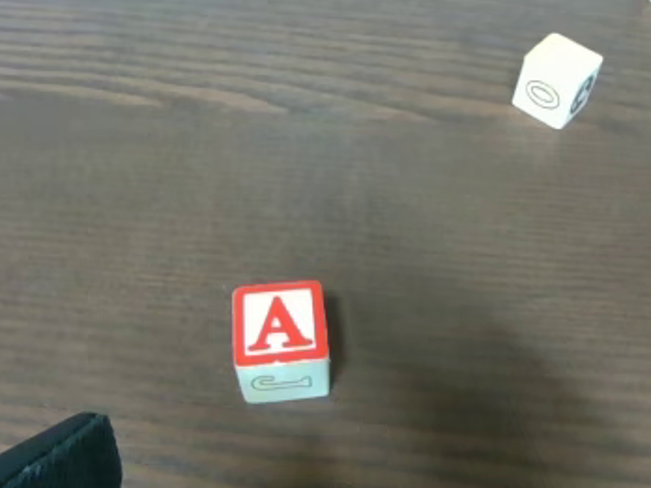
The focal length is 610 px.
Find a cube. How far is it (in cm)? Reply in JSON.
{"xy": [560, 71], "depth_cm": 29.0}
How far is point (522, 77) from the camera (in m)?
0.301
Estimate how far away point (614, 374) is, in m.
0.229
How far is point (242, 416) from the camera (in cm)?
20.8
